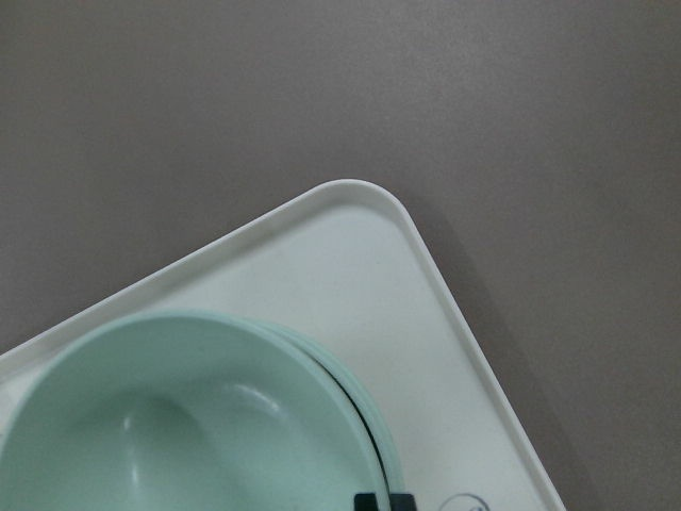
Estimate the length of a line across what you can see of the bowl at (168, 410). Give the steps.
Actual size ≈ 13.5 cm
Edge pixels: (17, 411), (356, 411)
Size in pixels = 356 - 17 = 339 px
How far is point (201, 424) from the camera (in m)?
0.22
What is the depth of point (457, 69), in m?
0.25
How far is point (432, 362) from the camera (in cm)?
23.4
